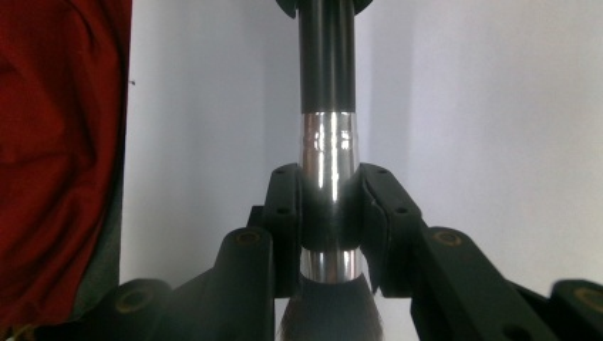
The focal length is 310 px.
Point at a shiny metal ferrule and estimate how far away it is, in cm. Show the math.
Location: (332, 264)
Opposite edges: (330, 112), (330, 282)
Span in pixels = 282 − 112 = 170 px
Physical span ≈ 4.7 cm
Depth = focal length × physical span / span in pixels = 310 × 4.7 / 170 = 8.6 cm
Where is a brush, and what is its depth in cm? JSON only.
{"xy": [332, 314], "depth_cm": 8.3}
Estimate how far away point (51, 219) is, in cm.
21.5
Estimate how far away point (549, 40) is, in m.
0.151
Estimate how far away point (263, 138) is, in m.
0.155
